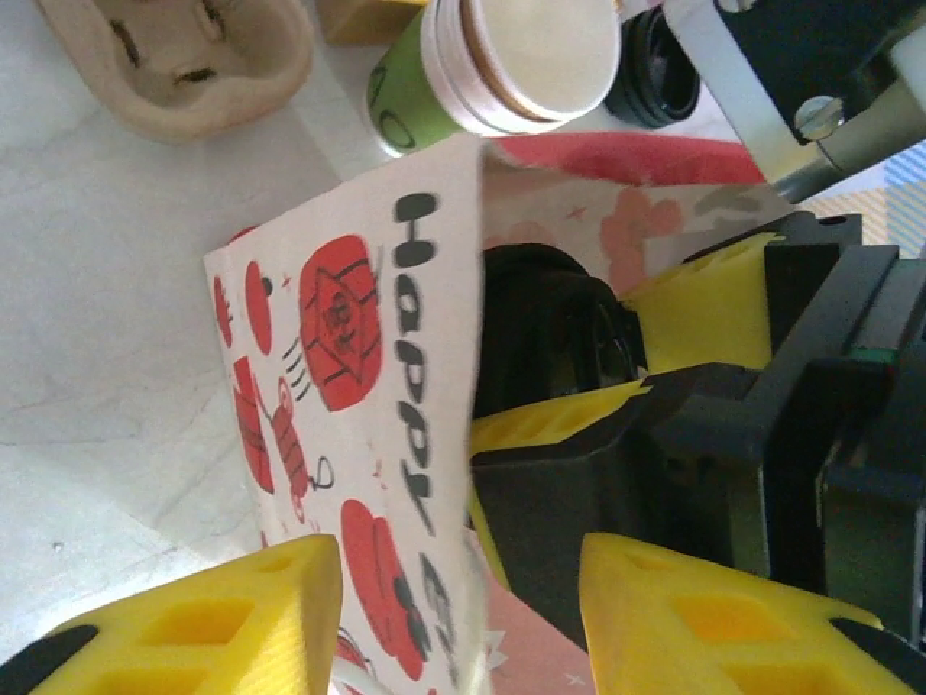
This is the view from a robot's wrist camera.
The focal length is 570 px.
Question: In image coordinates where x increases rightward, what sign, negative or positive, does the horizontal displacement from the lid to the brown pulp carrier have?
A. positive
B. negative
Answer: B.

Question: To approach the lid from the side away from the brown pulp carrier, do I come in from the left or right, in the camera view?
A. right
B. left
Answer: A.

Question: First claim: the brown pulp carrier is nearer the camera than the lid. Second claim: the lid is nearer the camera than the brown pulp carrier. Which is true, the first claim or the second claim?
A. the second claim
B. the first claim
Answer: A.

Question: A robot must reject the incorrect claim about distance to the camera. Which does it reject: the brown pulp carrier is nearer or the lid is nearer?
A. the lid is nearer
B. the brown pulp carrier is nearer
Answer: B.

